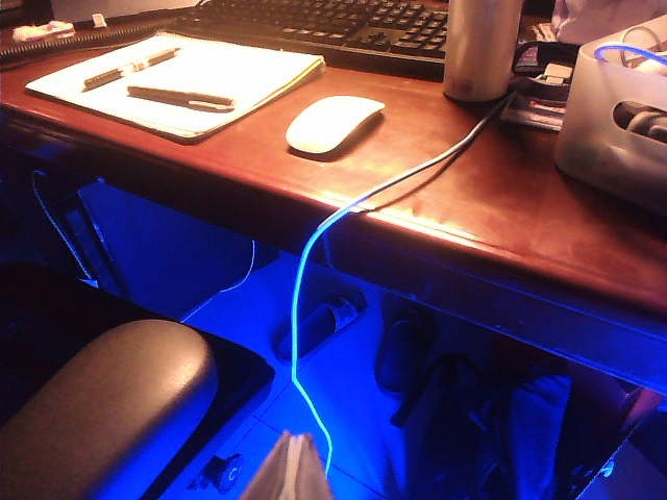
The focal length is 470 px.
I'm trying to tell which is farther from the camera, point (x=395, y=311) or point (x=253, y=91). point (x=395, y=311)
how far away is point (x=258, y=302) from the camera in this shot 1.465 m
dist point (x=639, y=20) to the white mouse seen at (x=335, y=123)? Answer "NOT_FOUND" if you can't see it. 0.328 m
